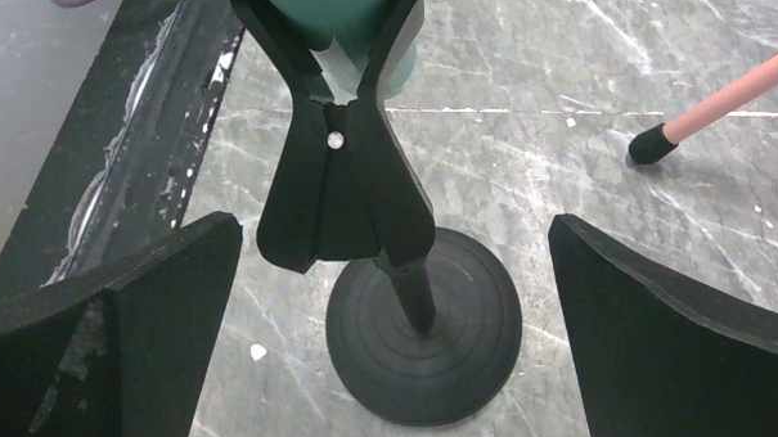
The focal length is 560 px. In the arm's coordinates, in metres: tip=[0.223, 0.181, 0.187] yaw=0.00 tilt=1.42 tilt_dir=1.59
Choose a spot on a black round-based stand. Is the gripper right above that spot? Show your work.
Black round-based stand: pixel (422, 379)
Spot straight below the gripper: (389, 229)
Error right in the picture ~ -0.010 m (measured in the arm's xy plane; from this camera angle, the point appears right of the landing spot)
Error up in the picture ~ -0.006 m
Picture right, in the arm's axes = (cos(yaw), sin(yaw)) = (cos(0.00), sin(0.00)) = (1.000, 0.000)
Picture up, in the arm's axes = (-sin(yaw), cos(yaw)) = (0.000, 1.000)
Move = error right * picture right + error up * picture up = -0.010 * (1.000, 0.000) + (-0.006) * (0.000, 1.000) = (-0.010, -0.006) m
Goal = tip + move = (0.223, 0.181) + (-0.010, -0.006) = (0.213, 0.175) m
Distance to move = sqrt((-0.010)**2 + (-0.006)**2) = 0.012 m
Lined up (within 0.02 m)? 0.012 < 0.02, so yes
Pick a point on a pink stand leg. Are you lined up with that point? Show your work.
Pink stand leg: pixel (660, 135)
Spot straight below the gripper: (389, 229)
Error right in the picture ~ 0.137 m
Error up in the picture ~ 0.126 m
Picture right, in the arm's axes = (cos(yaw), sin(yaw)) = (cos(0.00), sin(0.00)) = (1.000, 0.000)
Picture up, in the arm's axes = (-sin(yaw), cos(yaw)) = (0.000, 1.000)
Move = error right * picture right + error up * picture up = 0.137 * (1.000, 0.000) + 0.126 * (0.000, 1.000) = (0.137, 0.126) m
Goal = tip + move = (0.223, 0.181) + (0.137, 0.126) = (0.360, 0.307) m
Distance to move = sqrt(0.137**2 + 0.126**2) = 0.186 m
Lined up (within 0.02 m)? 0.186 >= 0.02, so no
